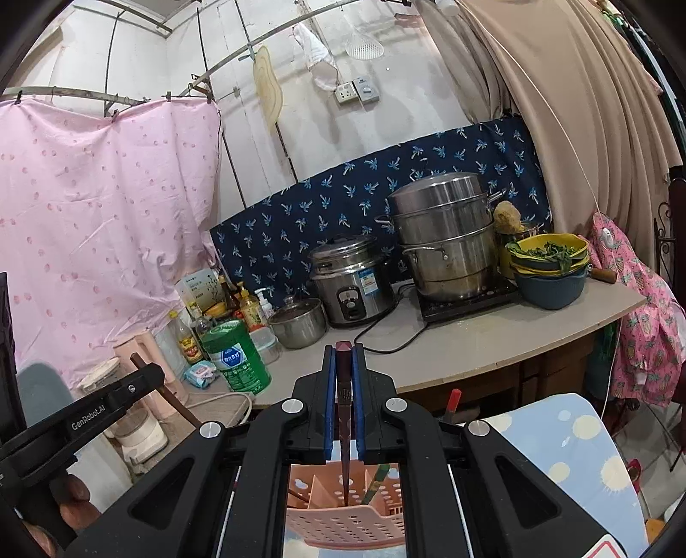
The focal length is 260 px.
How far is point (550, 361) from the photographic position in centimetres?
54.0

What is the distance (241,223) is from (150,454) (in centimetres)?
96.4

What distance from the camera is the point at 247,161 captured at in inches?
43.19

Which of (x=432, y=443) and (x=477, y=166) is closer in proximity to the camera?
(x=432, y=443)

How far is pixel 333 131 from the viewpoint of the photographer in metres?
1.003

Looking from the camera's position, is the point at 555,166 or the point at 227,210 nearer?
the point at 555,166

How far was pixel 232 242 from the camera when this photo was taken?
113.3cm

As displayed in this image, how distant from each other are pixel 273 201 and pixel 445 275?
0.747 m

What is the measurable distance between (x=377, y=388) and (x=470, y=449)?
0.139ft

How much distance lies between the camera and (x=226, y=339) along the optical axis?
1.925 ft

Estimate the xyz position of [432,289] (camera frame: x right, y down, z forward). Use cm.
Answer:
(23.8, 0.3, 69.8)

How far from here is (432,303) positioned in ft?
2.344

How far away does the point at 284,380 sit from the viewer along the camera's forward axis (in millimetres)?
671

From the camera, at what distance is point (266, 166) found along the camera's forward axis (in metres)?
1.094

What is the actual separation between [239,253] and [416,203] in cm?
85.2

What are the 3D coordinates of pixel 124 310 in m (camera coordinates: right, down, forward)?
(-0.705, 0.068, 0.631)

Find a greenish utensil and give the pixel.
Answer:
[377, 480]

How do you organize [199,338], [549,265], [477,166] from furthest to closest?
[199,338], [477,166], [549,265]
